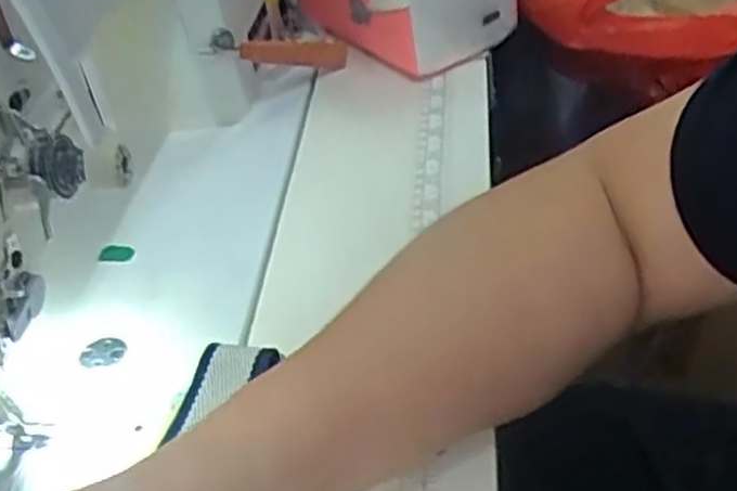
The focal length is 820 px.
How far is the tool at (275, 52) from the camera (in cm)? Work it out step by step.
Edges: (209, 43), (346, 57)
Physical span parallel to the image plane ≈ 9.1 cm
Apparent span = √((346 - 209)² + (57 - 43)²) = 138 px
Depth = focal length × physical span / apparent span = 820 × 9.1 / 138 = 54.1 cm
